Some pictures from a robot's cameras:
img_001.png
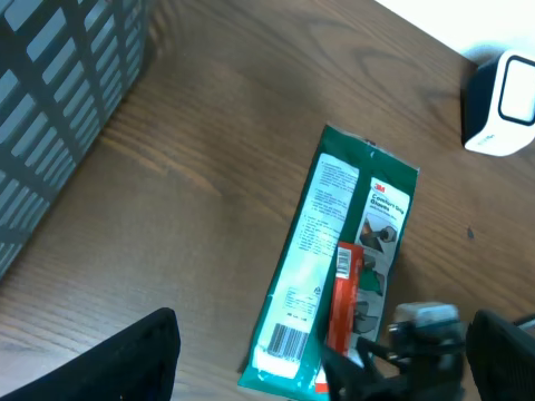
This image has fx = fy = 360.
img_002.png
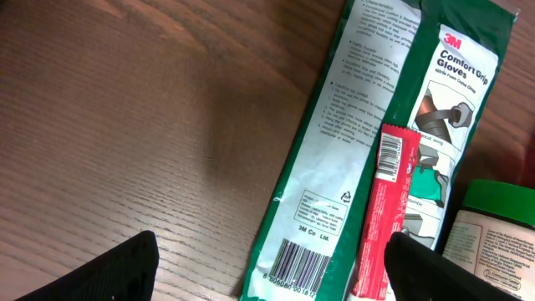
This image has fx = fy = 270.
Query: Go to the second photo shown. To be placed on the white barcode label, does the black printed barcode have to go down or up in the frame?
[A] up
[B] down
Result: [A]
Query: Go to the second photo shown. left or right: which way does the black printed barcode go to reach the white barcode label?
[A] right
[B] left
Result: [A]
